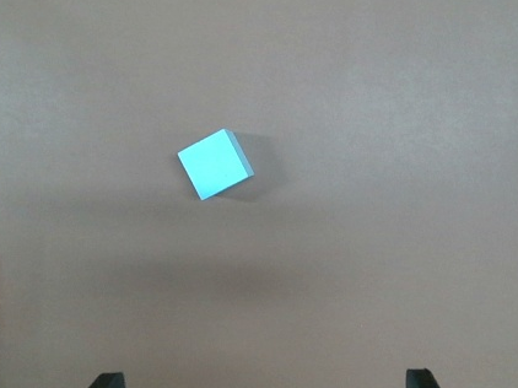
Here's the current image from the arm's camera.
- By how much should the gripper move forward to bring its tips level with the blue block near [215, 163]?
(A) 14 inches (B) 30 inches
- A
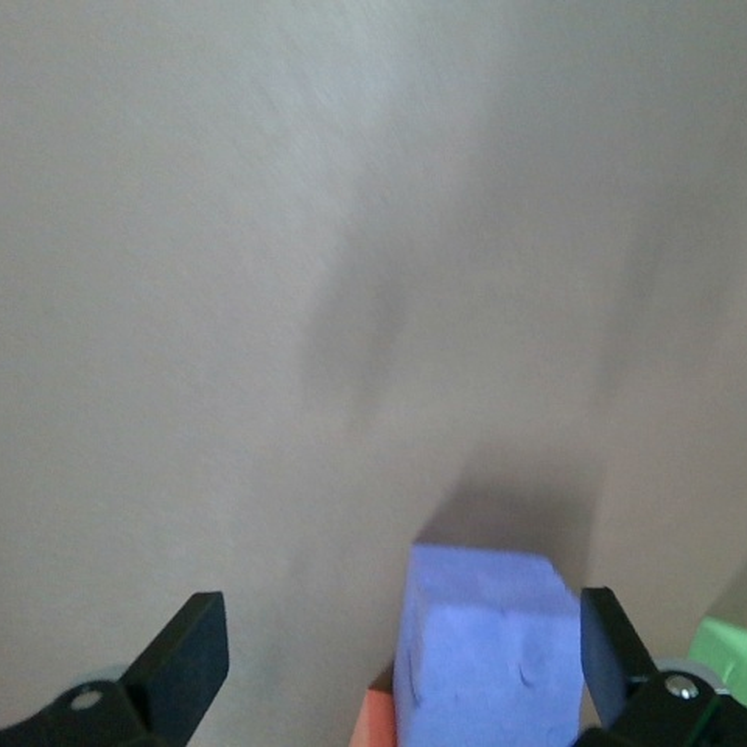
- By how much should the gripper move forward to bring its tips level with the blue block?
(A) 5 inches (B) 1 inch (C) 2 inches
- B
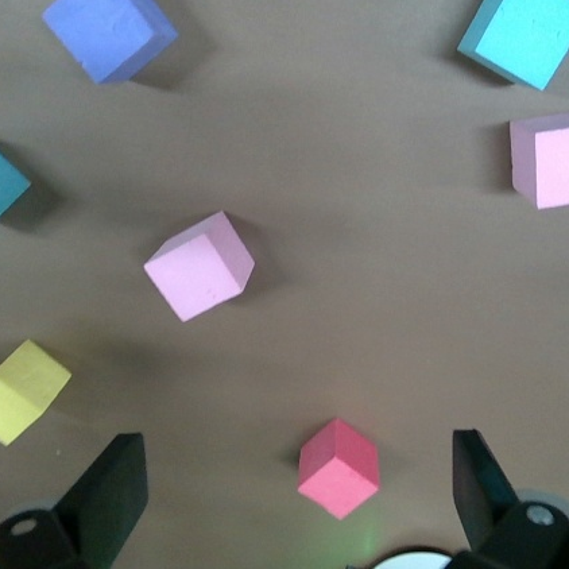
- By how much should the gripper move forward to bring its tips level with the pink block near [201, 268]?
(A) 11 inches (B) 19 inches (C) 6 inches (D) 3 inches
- A
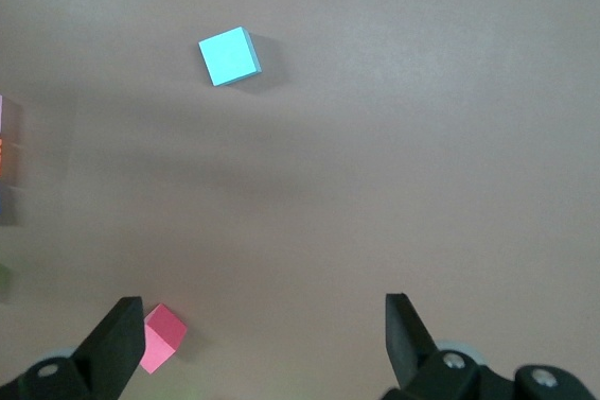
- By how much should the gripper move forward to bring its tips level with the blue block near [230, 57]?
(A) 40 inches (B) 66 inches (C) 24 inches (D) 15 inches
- D
